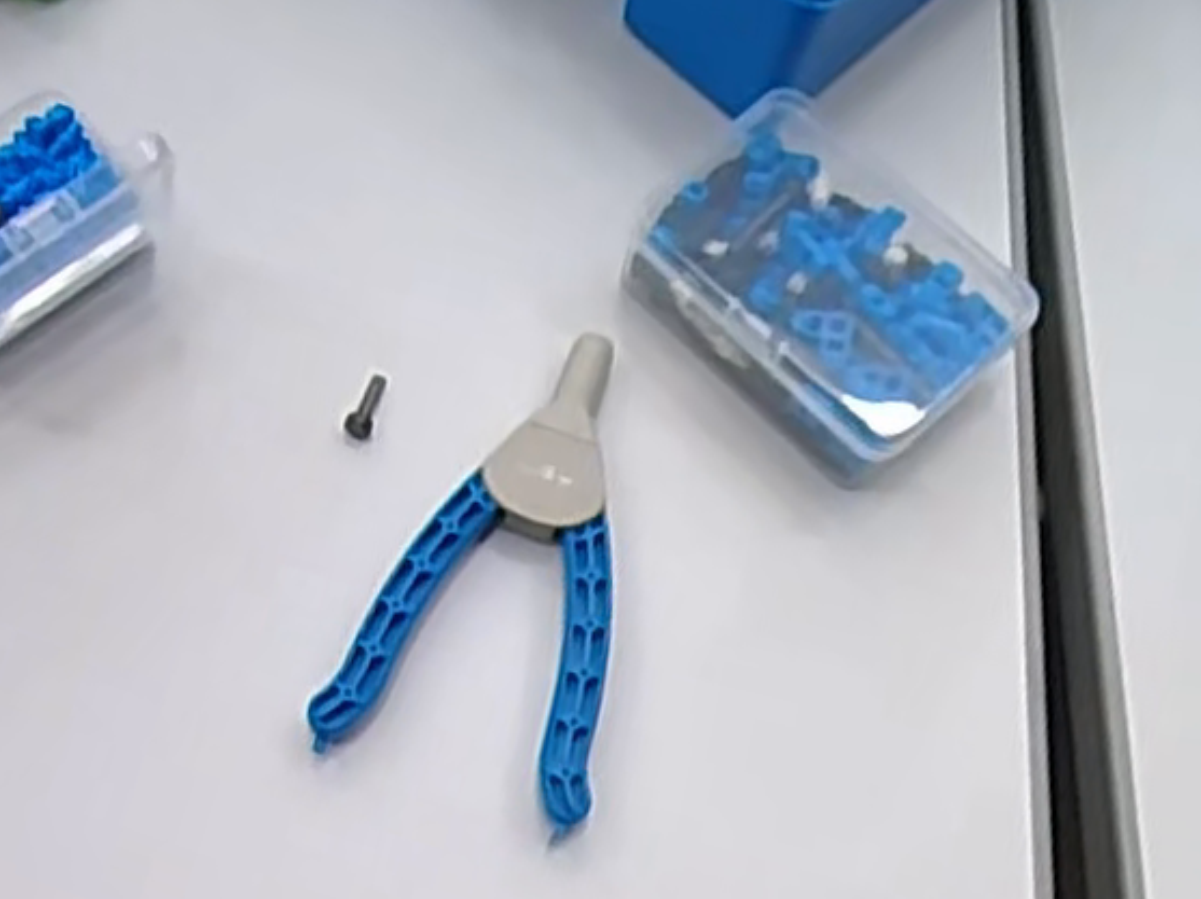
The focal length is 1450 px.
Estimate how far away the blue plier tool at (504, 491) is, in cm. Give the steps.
Edge pixels: (606, 339), (319, 753)
Physical span across the view ≈ 13.2 cm
Span in pixels = √((606 - 319)² + (753 - 339)²) = 504 px
Depth = focal length · physical span / span in pixels = 1450 · 13.2 / 504 = 38.0 cm
